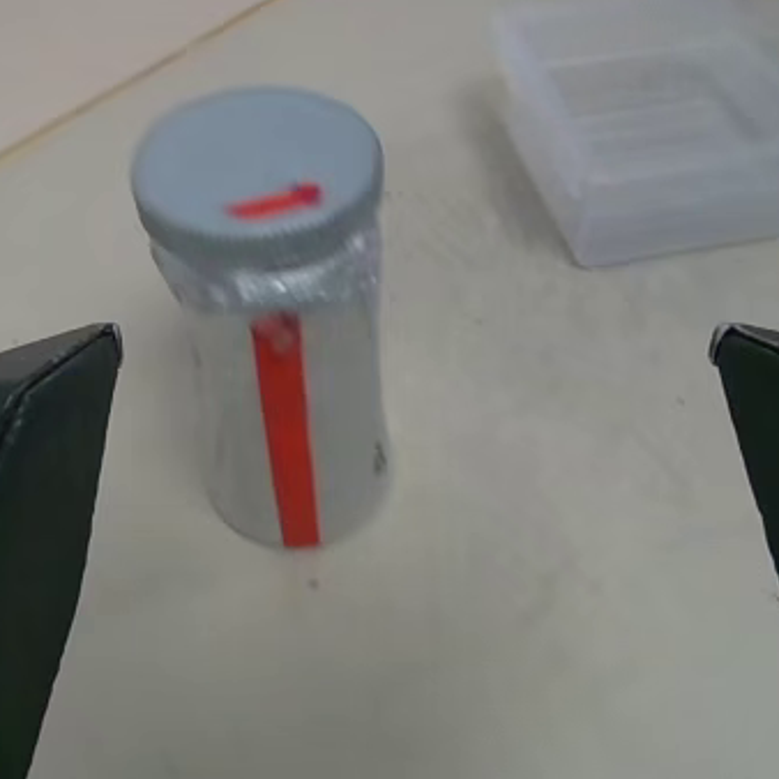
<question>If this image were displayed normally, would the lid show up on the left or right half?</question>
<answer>Left</answer>
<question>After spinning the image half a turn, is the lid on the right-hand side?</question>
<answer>Yes</answer>
